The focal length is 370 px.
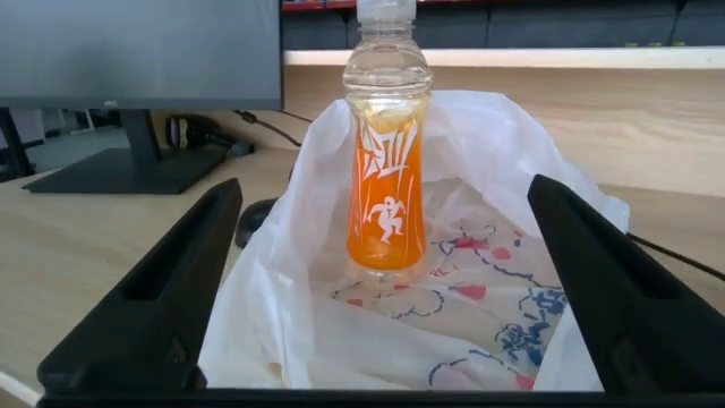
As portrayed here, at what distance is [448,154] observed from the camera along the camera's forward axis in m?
0.358

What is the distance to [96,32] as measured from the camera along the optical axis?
0.518 m

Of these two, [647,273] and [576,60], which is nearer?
[647,273]

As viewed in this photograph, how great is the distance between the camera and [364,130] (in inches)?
10.33

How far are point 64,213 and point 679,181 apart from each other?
775mm

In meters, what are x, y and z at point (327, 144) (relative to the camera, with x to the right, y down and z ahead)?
(-0.031, -0.053, 0.341)

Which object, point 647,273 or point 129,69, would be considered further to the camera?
point 129,69

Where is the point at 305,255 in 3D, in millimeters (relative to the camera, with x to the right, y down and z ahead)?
(-43, 40, 280)

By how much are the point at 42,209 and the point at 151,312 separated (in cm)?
54.9

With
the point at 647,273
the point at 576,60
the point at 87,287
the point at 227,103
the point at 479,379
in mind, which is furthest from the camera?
the point at 227,103

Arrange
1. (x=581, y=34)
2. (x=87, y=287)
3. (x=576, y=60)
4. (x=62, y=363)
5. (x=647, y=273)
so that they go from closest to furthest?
(x=62, y=363) → (x=647, y=273) → (x=87, y=287) → (x=576, y=60) → (x=581, y=34)

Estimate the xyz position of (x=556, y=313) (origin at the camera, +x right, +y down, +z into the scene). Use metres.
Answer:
(0.139, 0.079, 0.264)

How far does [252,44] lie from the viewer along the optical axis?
49.2 cm

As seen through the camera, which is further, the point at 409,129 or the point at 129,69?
the point at 129,69

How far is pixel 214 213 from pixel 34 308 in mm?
309

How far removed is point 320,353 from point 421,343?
0.225 feet

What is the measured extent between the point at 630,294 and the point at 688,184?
20.98 inches

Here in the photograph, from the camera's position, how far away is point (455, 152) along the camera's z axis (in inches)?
13.91

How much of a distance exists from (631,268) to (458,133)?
27.2 cm

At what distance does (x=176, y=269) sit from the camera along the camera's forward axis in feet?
0.282

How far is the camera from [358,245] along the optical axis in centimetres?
30.3

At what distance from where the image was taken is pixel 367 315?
26.7cm

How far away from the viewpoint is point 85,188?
50.9 cm
